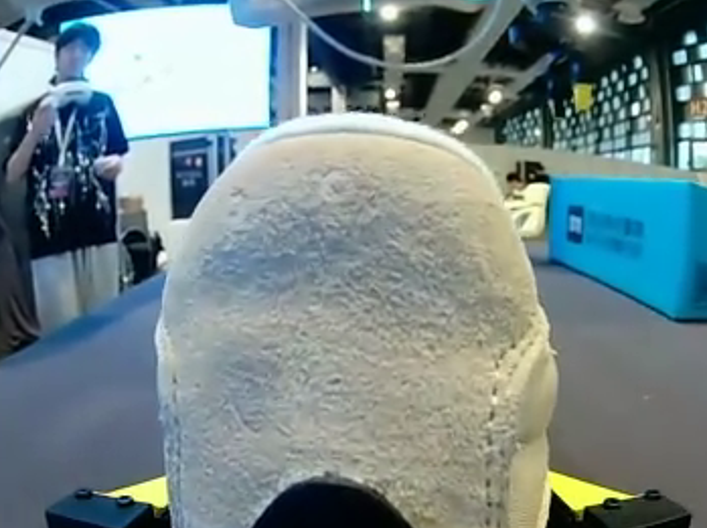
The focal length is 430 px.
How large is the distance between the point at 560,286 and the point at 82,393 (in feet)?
1.66

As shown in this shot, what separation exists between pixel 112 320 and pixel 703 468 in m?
0.50

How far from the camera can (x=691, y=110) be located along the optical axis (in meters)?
4.31

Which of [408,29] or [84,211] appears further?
[408,29]

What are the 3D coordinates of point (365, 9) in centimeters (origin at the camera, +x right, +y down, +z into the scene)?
(1.7, -47.3, 68.5)

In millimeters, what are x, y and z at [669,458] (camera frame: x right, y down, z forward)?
(150, 87, 145)

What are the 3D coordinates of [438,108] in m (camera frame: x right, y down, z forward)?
(1.293, -2.468, 6.278)

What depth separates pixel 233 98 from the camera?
5.936 ft

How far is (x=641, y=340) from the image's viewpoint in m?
0.29

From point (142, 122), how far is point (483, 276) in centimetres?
202.3

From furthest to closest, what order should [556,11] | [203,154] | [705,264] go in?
1. [203,154]
2. [556,11]
3. [705,264]

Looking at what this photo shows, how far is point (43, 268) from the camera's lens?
4.056 ft

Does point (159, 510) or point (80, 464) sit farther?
point (80, 464)

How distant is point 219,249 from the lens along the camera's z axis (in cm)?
4.8

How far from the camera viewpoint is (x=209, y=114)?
1.79m

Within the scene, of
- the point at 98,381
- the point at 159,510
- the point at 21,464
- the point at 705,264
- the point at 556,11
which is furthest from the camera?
the point at 556,11

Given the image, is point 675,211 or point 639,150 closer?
point 675,211

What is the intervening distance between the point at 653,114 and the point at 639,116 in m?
0.28

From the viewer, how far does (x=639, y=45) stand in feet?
16.09

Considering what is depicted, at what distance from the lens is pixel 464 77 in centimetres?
579.6

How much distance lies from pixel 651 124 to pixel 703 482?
6917 mm

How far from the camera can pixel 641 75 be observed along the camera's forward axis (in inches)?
198.02

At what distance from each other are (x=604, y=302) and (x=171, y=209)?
4.68m
